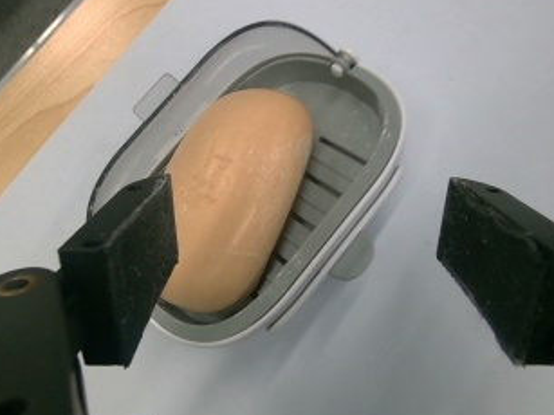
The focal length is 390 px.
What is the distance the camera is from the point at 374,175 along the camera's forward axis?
0.511ft

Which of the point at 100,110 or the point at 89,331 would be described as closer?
the point at 89,331

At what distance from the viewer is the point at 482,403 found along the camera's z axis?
6.90 inches

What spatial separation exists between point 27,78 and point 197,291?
0.195 metres

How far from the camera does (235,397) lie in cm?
18.4

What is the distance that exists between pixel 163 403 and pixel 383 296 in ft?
0.384

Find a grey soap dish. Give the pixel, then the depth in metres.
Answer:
[370,165], 0.158 metres

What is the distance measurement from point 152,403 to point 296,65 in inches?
6.96

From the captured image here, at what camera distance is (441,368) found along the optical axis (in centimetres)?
18.0

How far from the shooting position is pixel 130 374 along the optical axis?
18.9cm

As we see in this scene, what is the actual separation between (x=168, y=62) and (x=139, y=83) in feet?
0.068

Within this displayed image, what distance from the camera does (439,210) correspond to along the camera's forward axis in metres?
0.196

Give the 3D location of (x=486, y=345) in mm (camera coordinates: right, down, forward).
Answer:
(98, 65, 180)

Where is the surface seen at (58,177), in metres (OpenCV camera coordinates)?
(-0.119, -0.016, 0.215)

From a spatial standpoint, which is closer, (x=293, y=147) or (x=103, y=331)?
(x=103, y=331)

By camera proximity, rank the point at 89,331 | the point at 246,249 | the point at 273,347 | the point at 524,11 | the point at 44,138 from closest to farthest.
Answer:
1. the point at 89,331
2. the point at 246,249
3. the point at 273,347
4. the point at 524,11
5. the point at 44,138

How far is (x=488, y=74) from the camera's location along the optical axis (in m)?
0.210

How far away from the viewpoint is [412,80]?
0.212 meters

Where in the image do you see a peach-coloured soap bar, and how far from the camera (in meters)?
(239, 199), 0.164 meters
